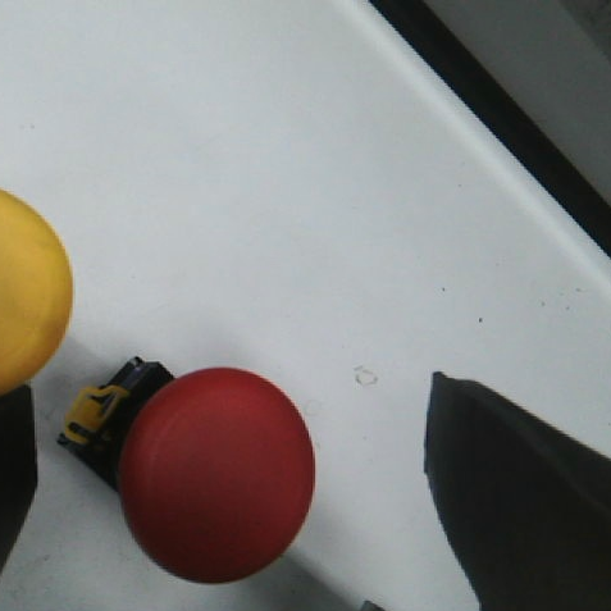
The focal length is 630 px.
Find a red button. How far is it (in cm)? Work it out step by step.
Location: (217, 480)
Opposite edges: (216, 369), (216, 582)
Span in the image = 582 - 369 = 213 px
Physical span ≈ 3.8 cm
Depth = focal length * physical span / span in the image = 630 * 3.8 / 213 = 11.2 cm
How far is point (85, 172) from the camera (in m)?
0.191
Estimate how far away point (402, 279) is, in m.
0.230
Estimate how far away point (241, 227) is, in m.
0.208
